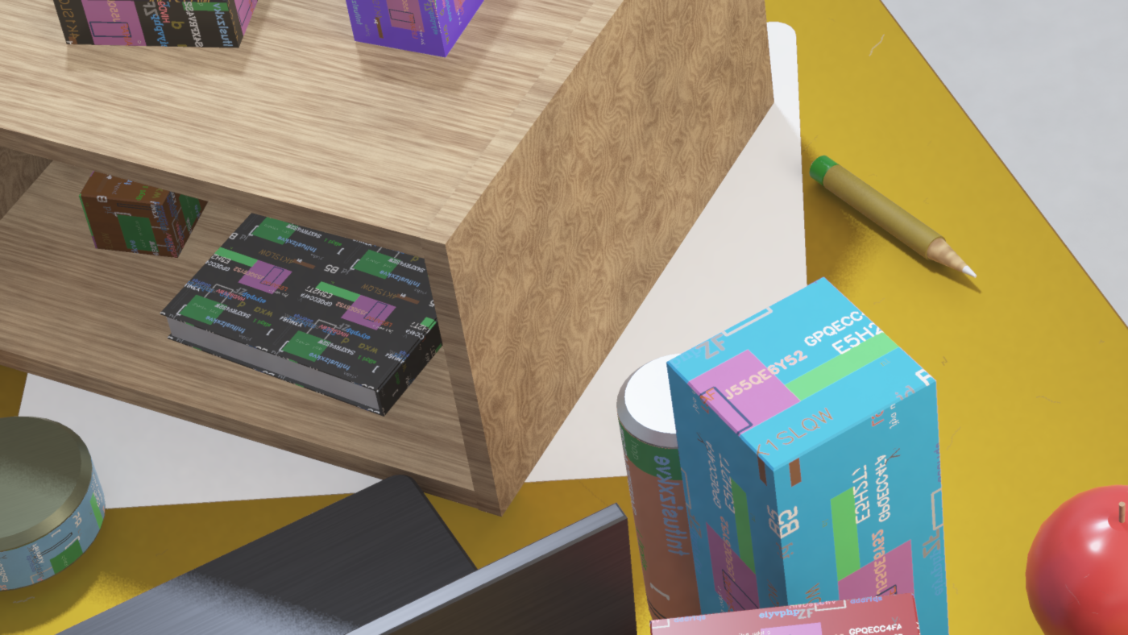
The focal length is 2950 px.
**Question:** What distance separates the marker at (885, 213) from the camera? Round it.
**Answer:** 1.4 m

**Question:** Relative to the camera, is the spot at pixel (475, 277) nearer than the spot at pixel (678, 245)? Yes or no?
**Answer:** yes

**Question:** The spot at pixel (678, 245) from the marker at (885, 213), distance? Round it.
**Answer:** 0.1 m

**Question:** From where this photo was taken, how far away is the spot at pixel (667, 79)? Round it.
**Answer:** 1.4 m

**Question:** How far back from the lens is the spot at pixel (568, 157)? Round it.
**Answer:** 1.3 m

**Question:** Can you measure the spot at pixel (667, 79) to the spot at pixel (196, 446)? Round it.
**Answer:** 0.3 m

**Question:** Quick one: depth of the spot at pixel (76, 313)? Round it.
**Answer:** 1.5 m

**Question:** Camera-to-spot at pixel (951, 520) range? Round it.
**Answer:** 1.3 m

